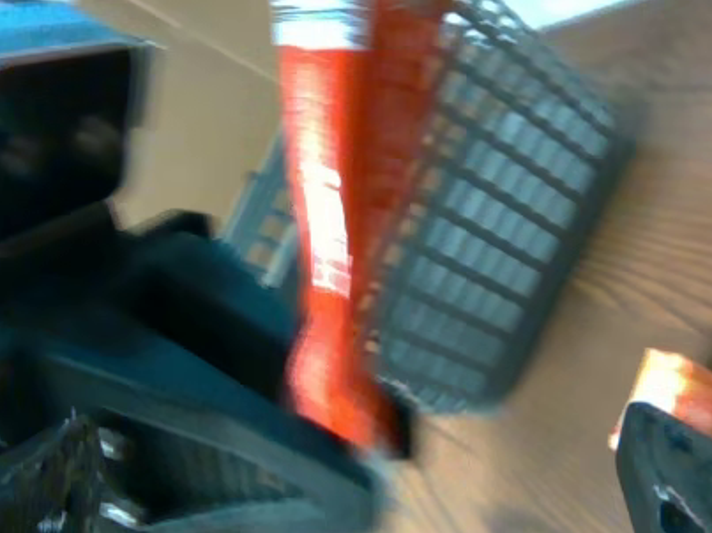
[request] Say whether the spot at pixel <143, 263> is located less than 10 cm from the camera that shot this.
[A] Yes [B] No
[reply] [B] No
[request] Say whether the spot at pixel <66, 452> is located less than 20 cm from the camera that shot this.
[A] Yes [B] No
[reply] [A] Yes
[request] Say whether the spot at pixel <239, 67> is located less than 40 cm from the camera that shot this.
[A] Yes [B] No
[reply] [B] No
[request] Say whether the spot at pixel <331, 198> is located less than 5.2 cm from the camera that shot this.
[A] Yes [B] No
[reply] [B] No
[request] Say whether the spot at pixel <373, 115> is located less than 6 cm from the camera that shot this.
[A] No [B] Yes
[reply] [A] No
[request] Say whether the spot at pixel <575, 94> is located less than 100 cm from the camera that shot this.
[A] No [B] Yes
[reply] [B] Yes
